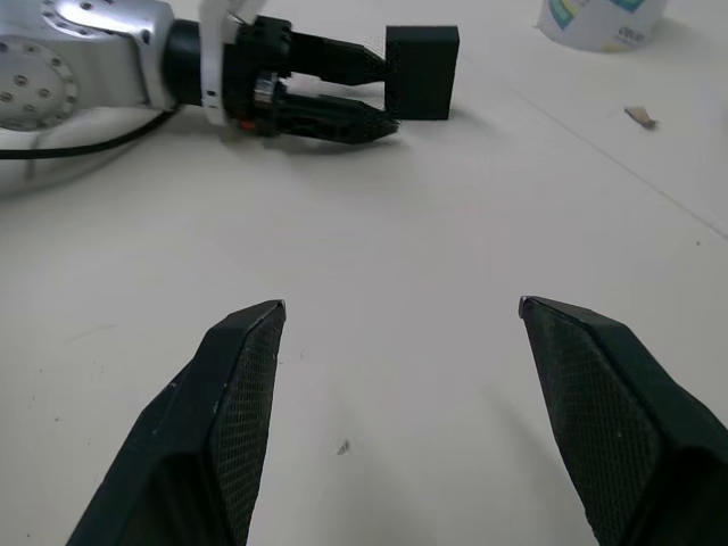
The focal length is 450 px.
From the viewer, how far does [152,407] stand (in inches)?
2.51

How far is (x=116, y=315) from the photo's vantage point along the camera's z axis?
0.657 ft

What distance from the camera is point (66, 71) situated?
0.760ft

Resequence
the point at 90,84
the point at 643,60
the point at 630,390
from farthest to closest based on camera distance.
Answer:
the point at 643,60
the point at 90,84
the point at 630,390

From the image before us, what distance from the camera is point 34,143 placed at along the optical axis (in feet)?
0.912

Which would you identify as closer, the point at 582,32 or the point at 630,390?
the point at 630,390

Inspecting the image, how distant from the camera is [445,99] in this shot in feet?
0.951

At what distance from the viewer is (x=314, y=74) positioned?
0.982 feet

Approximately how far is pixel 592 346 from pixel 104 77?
0.889 feet

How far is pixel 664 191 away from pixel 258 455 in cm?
27.9

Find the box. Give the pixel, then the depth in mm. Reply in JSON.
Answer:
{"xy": [424, 73], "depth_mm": 277}

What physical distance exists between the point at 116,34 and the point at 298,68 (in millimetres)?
109

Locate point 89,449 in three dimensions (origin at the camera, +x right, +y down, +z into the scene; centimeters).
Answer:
(-9.9, 6.5, 16.3)

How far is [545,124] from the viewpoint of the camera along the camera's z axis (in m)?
0.303

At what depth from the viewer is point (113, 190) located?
0.834ft

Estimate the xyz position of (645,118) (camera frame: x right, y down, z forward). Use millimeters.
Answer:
(201, -108, 310)

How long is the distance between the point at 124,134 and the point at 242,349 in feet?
0.883

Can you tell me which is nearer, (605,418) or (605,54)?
(605,418)
